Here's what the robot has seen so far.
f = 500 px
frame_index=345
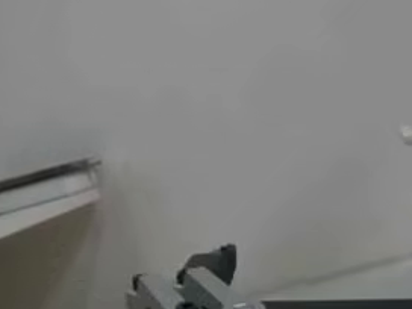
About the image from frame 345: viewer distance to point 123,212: 76 cm
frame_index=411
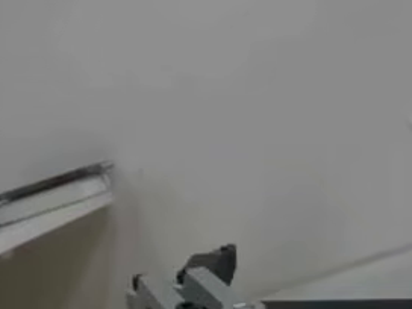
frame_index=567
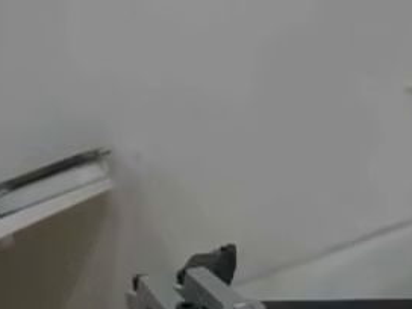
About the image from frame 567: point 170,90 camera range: 73 cm
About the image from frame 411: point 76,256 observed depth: 80 cm
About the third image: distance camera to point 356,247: 66 cm
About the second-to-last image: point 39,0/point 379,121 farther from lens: Point 39,0
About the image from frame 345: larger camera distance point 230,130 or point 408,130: Point 230,130
